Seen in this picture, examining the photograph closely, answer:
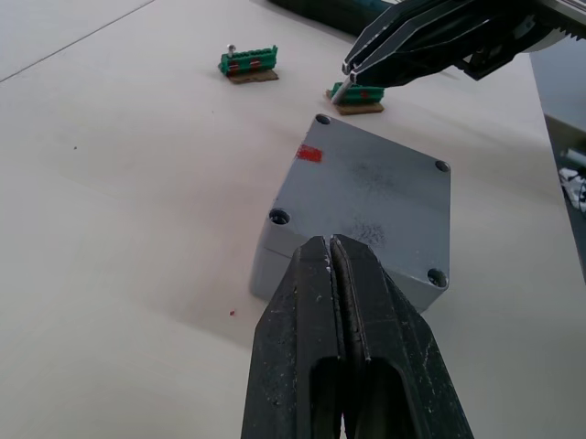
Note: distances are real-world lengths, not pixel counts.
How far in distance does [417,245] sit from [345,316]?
80mm

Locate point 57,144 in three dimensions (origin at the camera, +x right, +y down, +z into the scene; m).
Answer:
(-0.117, -0.037, 0.179)

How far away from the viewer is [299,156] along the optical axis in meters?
0.149

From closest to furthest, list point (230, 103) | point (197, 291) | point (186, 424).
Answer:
point (186, 424), point (197, 291), point (230, 103)

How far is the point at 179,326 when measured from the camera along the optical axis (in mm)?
137

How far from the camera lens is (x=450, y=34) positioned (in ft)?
0.486

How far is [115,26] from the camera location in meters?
0.261

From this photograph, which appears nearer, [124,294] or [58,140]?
[124,294]

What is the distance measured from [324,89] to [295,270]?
9.15 inches

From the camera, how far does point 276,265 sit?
0.137 meters

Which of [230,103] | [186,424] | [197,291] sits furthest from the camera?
[230,103]

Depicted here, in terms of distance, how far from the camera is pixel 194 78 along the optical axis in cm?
24.8

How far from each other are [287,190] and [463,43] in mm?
100

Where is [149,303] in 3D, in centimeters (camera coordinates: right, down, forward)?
(-5.5, 3.3, 13.9)

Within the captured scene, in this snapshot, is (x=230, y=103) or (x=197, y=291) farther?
(x=230, y=103)

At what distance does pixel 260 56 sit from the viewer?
0.255 meters

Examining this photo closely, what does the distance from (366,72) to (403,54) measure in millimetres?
16

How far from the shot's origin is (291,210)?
0.428 feet

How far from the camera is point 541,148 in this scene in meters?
0.297

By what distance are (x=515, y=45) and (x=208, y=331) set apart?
0.597 feet

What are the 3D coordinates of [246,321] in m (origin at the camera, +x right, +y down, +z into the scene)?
(-0.018, 0.041, 0.145)

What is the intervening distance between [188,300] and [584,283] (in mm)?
221

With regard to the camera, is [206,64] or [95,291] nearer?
[95,291]
